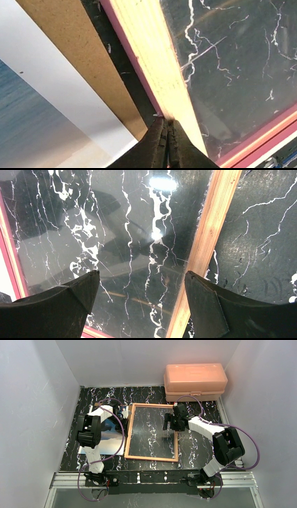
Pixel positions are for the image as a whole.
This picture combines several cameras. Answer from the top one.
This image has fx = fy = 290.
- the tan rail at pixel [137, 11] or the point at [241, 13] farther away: point at [241, 13]
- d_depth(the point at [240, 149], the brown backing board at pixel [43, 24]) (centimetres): 16.1
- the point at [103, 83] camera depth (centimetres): 12.8
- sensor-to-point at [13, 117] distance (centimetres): 11.7
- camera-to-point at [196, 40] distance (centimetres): 14.6
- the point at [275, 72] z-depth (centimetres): 20.9
